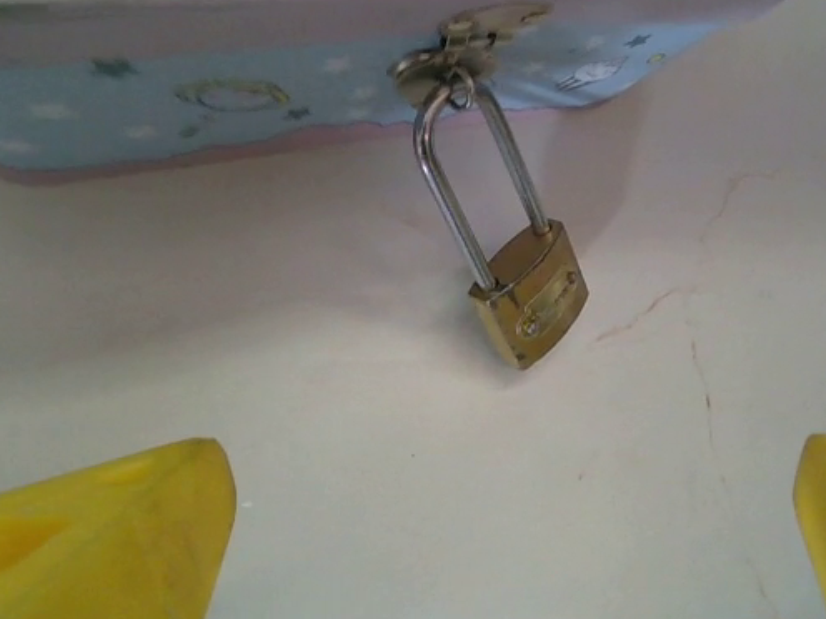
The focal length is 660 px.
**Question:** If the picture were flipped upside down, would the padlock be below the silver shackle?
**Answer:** no

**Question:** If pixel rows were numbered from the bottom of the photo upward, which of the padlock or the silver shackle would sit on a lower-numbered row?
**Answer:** the padlock

